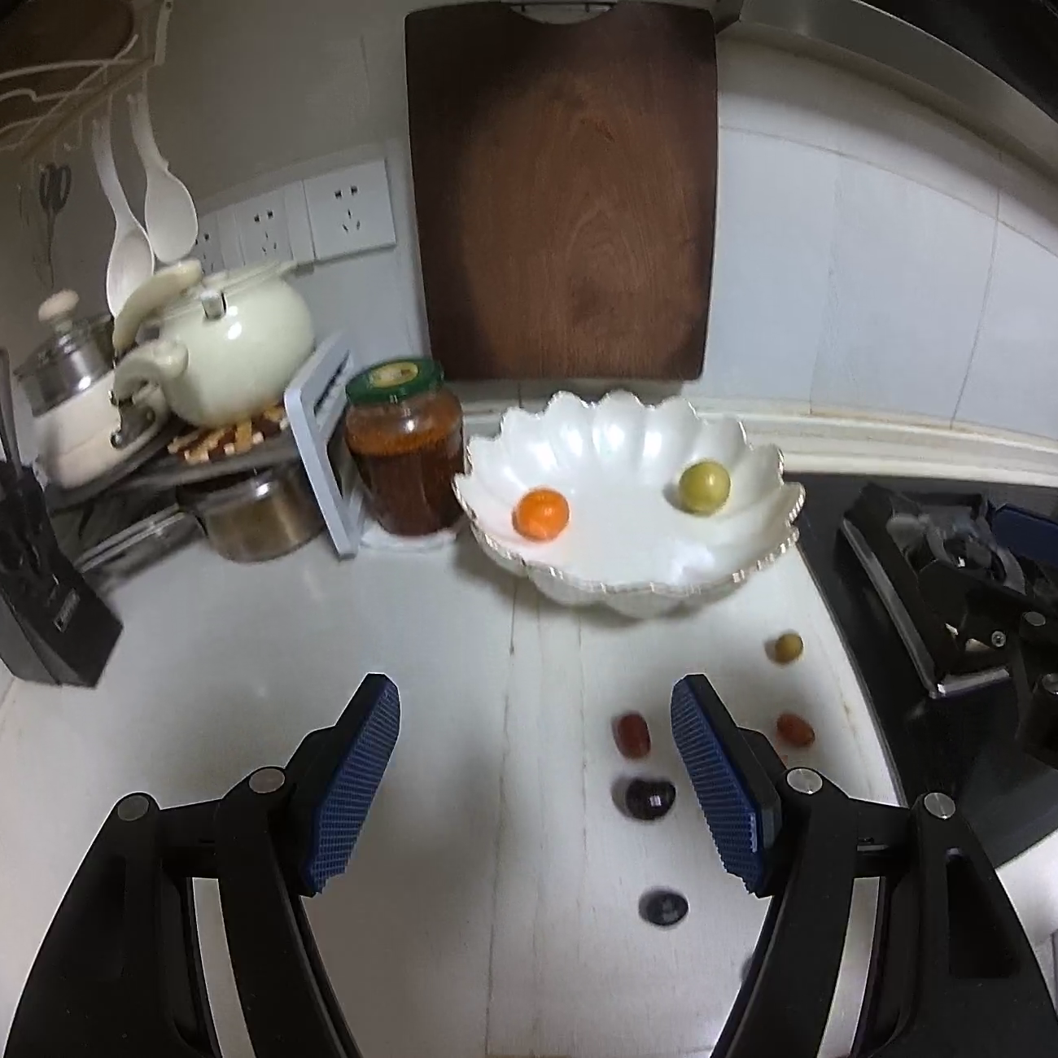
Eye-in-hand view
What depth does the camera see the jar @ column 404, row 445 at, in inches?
Depth: 14.8 in.
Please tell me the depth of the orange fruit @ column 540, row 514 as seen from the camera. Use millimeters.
It's roughly 406 mm from the lens.
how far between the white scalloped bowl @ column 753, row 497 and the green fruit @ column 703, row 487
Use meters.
0.051 m or so.
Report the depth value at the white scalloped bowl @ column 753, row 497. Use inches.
Roughly 16.5 in from the viewpoint.
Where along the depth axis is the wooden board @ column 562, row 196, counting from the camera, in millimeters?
351 mm, roughly.
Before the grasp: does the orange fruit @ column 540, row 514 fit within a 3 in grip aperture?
yes
